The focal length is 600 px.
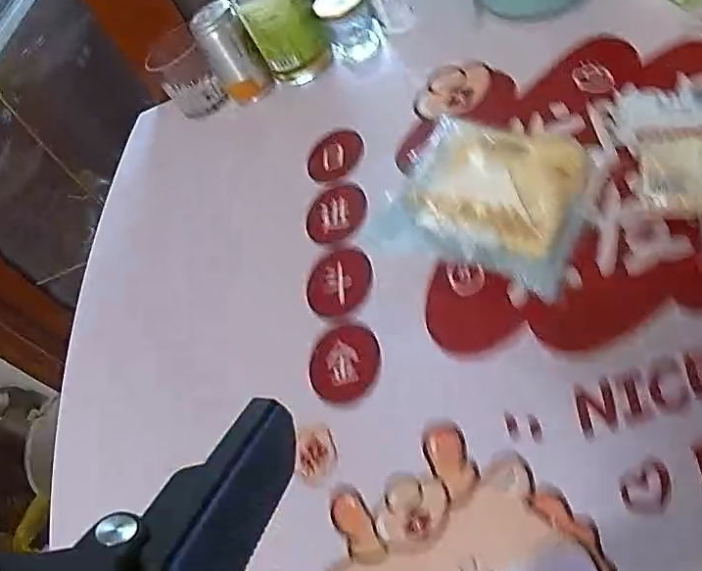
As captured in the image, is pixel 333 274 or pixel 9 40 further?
pixel 9 40

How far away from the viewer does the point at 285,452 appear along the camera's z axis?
4.62 inches

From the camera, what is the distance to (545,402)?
34.9cm

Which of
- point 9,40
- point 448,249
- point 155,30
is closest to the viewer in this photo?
point 448,249

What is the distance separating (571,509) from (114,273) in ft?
1.558

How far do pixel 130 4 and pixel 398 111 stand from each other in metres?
0.348

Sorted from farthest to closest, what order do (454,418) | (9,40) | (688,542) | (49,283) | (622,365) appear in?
(9,40) > (49,283) > (454,418) > (622,365) > (688,542)

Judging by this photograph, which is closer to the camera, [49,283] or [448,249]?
[448,249]

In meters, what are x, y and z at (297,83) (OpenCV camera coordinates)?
(-0.063, -0.209, 0.614)

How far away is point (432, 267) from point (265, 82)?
1.028 ft

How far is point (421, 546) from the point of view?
338mm

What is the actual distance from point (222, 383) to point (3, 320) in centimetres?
96.2

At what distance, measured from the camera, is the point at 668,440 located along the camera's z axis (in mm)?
305

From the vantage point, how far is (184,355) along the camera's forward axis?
489 millimetres

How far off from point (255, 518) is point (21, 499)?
1.500 metres

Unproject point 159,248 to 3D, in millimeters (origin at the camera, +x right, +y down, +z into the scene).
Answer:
(-190, -33, 572)

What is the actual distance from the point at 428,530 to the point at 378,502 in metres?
0.037

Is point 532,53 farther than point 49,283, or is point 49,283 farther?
point 49,283

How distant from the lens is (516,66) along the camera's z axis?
504 mm

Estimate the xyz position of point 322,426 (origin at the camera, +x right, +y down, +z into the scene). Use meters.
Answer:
(-0.022, 0.095, 0.405)

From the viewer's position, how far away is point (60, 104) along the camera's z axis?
1.497m

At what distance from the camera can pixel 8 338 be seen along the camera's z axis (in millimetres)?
1182

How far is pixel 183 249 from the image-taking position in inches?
21.81
